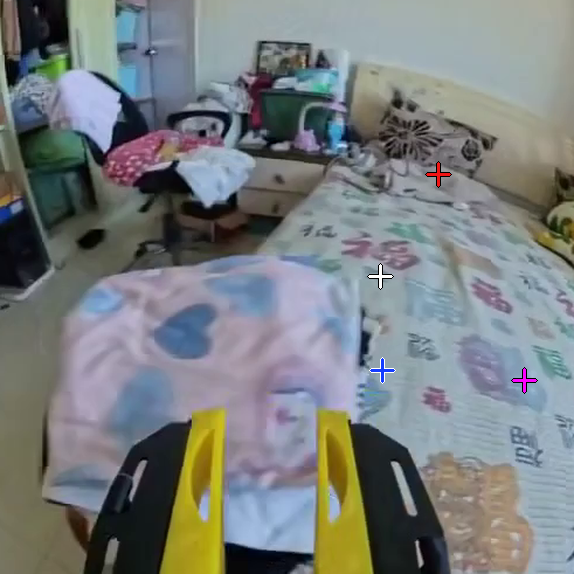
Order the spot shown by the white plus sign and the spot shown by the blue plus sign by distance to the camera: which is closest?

spot shown by the blue plus sign

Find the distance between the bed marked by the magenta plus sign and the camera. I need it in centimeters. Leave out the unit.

58.1

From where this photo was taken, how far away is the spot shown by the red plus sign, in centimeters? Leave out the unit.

184.4

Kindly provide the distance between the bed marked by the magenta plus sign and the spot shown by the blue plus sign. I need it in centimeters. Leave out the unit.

33.8

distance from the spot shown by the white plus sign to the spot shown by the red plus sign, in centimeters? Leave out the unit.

135.1

